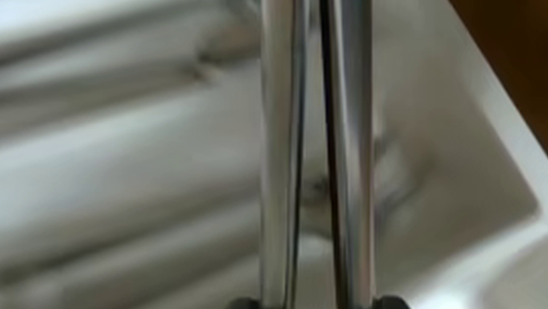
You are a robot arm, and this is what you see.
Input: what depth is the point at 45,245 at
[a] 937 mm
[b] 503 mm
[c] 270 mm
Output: c
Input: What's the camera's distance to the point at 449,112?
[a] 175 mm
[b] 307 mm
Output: b
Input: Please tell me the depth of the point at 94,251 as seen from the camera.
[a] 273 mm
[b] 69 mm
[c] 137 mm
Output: a
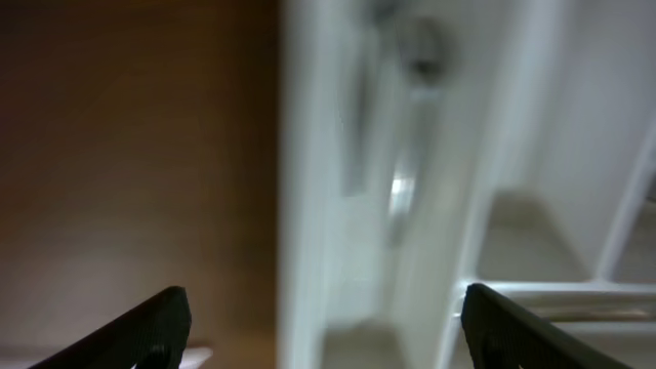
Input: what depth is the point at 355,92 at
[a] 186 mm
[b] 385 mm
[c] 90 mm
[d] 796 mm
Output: a
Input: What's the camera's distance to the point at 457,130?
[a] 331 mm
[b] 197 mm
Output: b
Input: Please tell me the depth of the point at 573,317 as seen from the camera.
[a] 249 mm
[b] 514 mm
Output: a
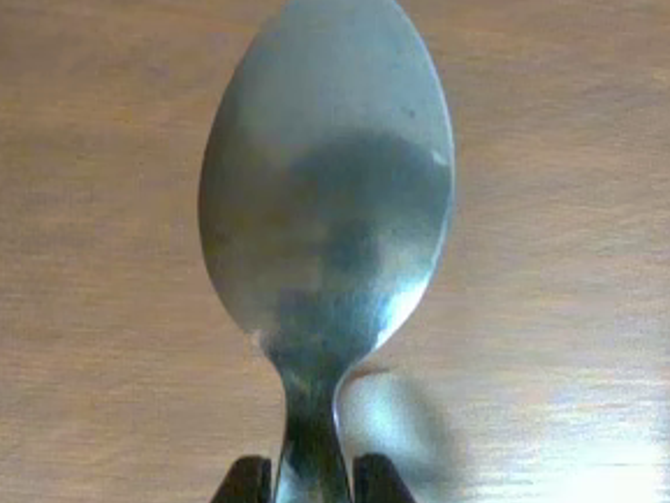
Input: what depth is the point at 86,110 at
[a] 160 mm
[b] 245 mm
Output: a
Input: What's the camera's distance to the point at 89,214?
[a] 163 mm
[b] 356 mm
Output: a
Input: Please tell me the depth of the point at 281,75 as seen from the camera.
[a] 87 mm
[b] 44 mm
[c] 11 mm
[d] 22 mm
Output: a
